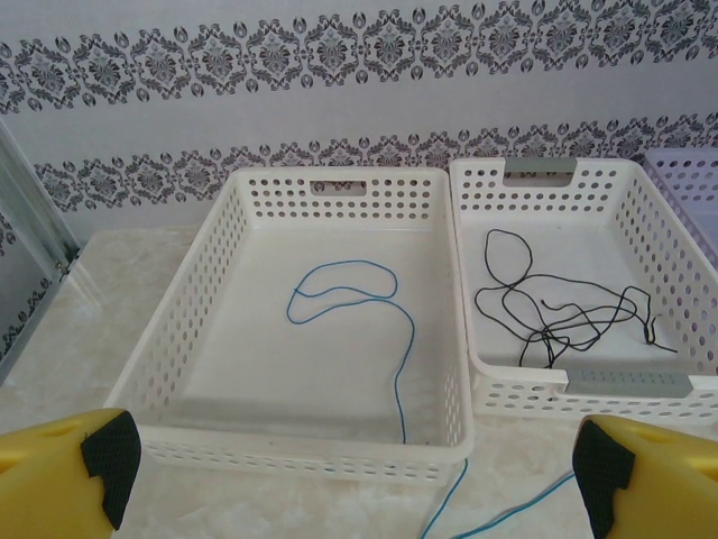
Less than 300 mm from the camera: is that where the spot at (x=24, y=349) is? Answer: no
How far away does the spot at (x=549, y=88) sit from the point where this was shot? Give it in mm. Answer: 491 mm
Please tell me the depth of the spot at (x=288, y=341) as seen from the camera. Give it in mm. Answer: 439 mm
